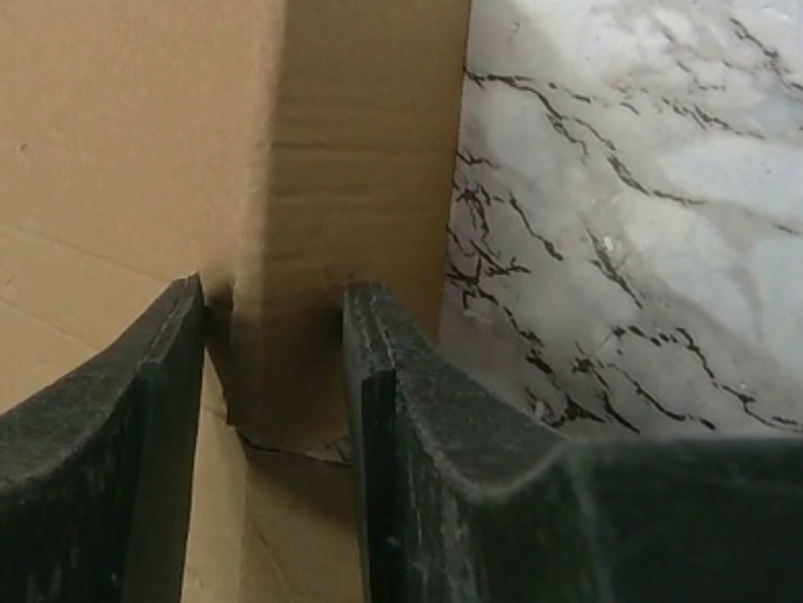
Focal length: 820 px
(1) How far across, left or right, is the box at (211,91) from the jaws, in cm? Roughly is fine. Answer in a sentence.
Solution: The horizontal offset in the image from the tool tip to the box at (211,91) is 1 cm left.
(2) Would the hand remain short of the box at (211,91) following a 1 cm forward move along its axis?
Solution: Yes.
